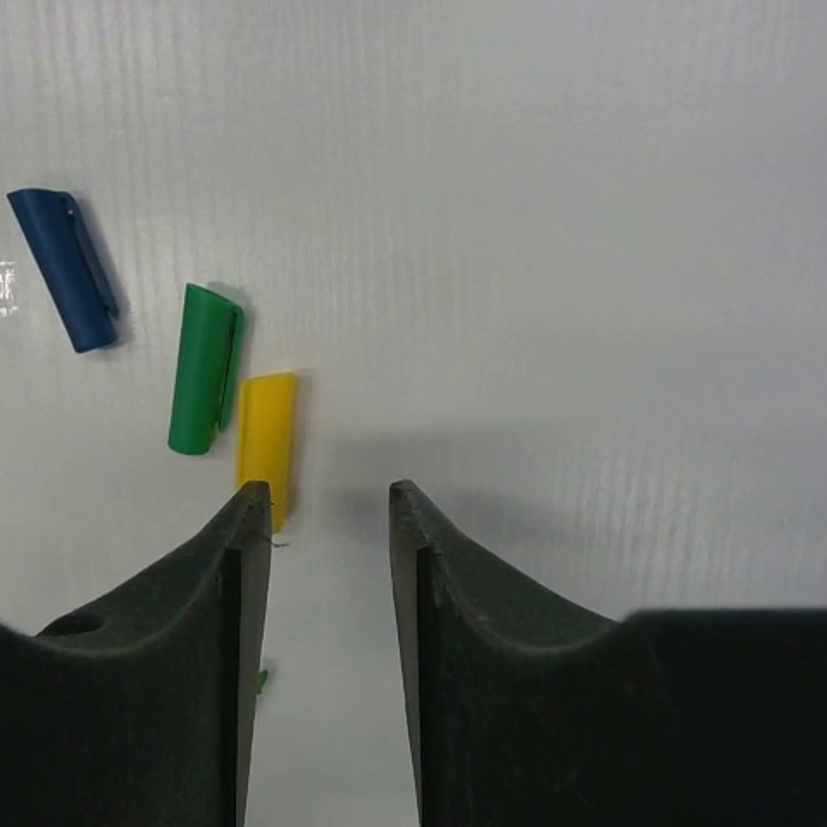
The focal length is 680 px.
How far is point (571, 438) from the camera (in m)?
0.16
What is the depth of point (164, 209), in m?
0.17
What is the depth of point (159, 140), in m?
0.16
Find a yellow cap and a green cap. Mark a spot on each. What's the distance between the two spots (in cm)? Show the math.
Yellow cap: at (266, 397), depth: about 16.4 cm
Green cap: at (212, 326), depth: about 16.2 cm
Gap across the image: about 2.1 cm
Depth gap = 16.4 - 16.2 = 0.2 cm
Straight-line distance = sqrt(gap across the image^2 + depth gap^2) = sqrt(2.1^2 + 0.2^2) = 2.1 cm
